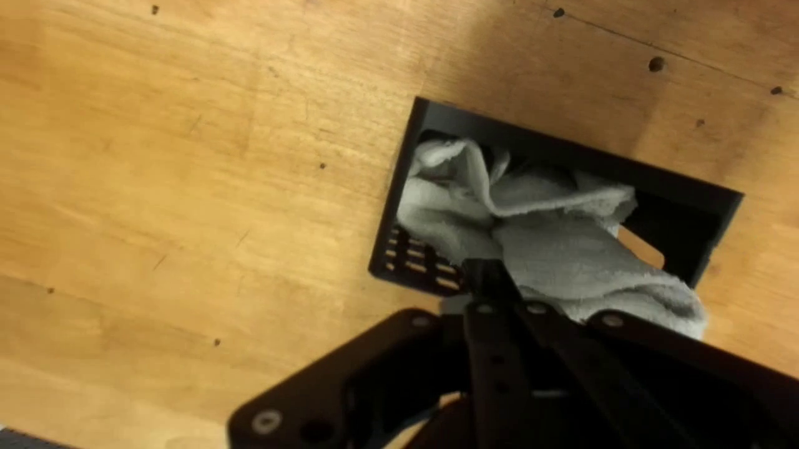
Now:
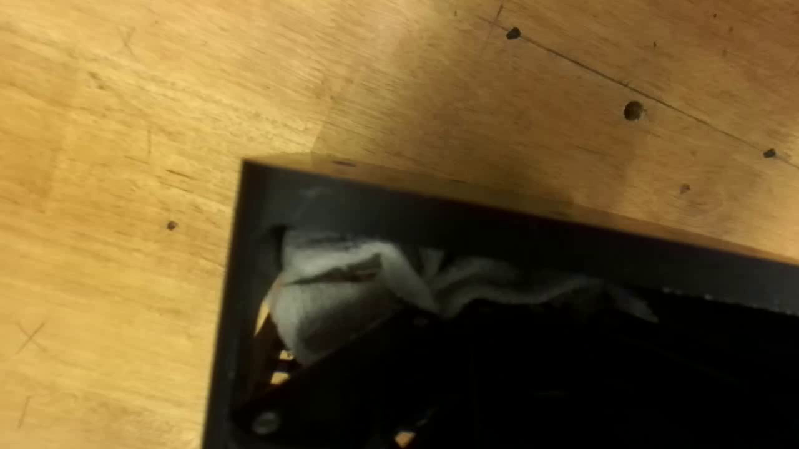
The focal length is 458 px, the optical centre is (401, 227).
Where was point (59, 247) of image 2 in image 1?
[255, 182]
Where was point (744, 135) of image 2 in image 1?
[753, 77]
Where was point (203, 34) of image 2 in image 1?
[339, 34]
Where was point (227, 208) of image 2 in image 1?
[357, 152]
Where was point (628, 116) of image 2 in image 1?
[652, 69]
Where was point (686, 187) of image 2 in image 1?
[701, 121]
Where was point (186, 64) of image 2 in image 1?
[328, 56]
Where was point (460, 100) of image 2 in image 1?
[518, 66]
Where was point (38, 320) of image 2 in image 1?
[245, 229]
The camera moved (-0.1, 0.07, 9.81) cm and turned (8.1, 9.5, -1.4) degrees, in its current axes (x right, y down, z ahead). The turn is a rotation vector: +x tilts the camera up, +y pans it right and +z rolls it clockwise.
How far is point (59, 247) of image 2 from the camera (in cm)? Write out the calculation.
In image 1: (255, 182)
Lens distortion: small
Without the rotation = (255, 182) rotated by (-8.1, -9.5, 1.4) degrees = (167, 241)
Shift in x = 167 - 59 = 108 px
Pixels from centre = 167 - 401 = -234 px
Depth = (focal length * move right - pixels from centre * move ahead) / shift = (458 * (-0.1) - (-234) * 9.81) / 108 = (-45.8 - (-2295.54)) / 108 = 2249.74 / 108 = 20.8 cm
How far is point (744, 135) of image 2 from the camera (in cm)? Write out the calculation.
In image 1: (753, 77)
Lens distortion: small
Without the rotation = (753, 77) rotated by (-8.1, -9.5, 1.4) degrees = (639, 164)
Shift in x = 639 - 744 = -105 px
Pixels from centre = 639 - 401 = 238 px
Depth = (focal length * move right - pixels from centre * move ahead) / shift = (458 * (-0.1) - 238 * 9.81) / (-105) = (-45.8 - 2334.78) / (-105) = -2380.58 / (-105) = 22.7 cm
